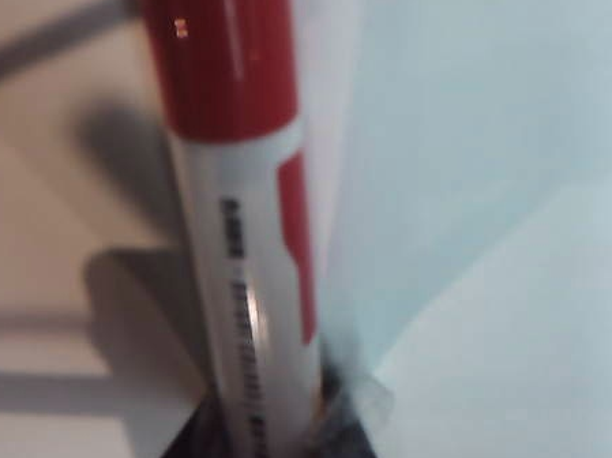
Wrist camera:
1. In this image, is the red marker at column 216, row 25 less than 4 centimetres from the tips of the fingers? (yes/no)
no
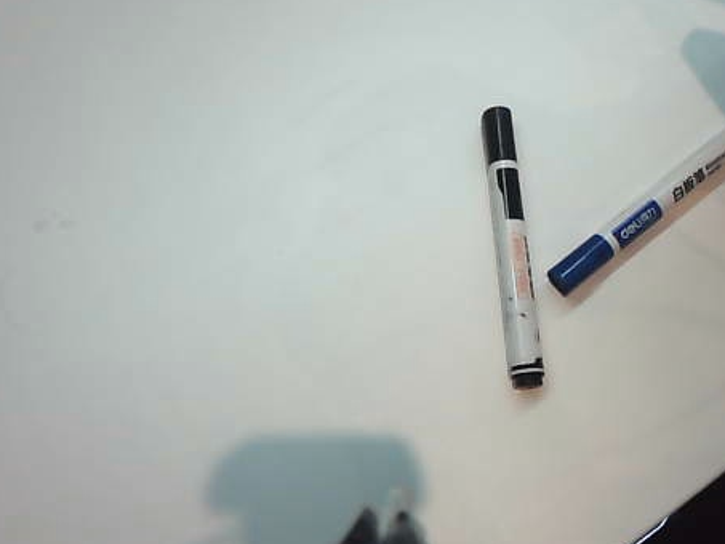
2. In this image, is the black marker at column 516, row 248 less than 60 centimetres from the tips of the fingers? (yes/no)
yes
